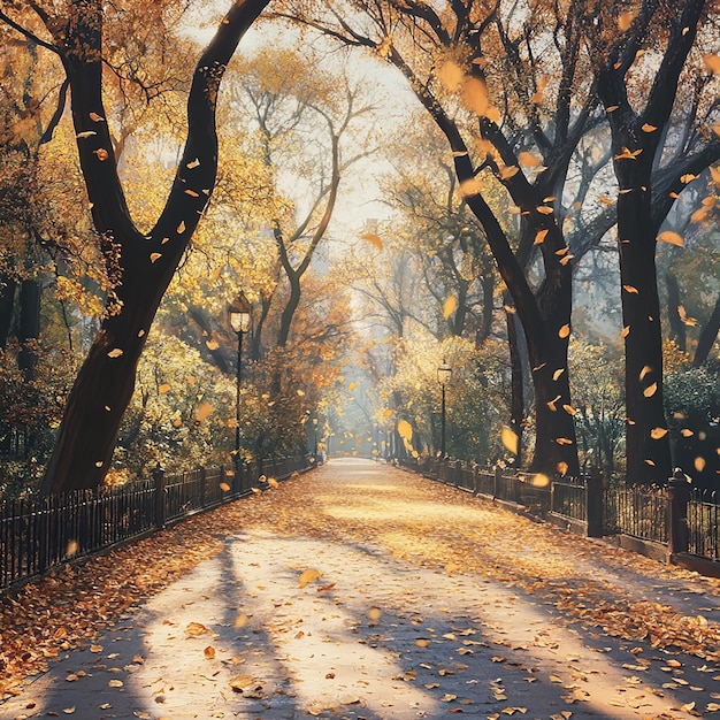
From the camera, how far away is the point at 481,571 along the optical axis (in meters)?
13.5

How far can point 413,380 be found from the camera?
2110 inches

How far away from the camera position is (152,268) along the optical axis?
15844 mm

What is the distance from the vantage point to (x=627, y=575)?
1341cm

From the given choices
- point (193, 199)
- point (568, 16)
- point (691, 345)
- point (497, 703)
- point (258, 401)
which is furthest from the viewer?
point (691, 345)

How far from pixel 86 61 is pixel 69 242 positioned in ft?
12.0

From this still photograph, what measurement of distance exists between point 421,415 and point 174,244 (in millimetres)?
43647

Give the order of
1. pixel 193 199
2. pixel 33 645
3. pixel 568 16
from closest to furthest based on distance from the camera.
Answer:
pixel 33 645
pixel 193 199
pixel 568 16

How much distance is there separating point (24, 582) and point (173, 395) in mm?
16807

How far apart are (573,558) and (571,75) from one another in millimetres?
12562

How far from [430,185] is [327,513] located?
21111 mm

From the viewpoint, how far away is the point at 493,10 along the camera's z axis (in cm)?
2334

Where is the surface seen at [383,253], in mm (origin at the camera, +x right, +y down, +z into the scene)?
(1558, -7030, 65125)

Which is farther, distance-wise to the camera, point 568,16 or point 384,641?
point 568,16

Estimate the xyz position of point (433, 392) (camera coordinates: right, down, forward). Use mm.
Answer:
(3758, 1687, 50719)

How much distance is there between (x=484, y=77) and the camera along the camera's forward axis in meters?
24.0

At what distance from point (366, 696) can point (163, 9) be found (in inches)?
568

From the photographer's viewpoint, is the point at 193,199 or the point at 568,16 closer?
the point at 193,199

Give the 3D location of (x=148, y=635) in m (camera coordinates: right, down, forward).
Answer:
(-1.90, 2.48, 8.89)

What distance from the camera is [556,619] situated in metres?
9.84

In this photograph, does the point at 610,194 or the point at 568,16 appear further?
the point at 610,194

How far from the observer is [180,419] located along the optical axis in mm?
25734

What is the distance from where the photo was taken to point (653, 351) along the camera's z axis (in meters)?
20.0
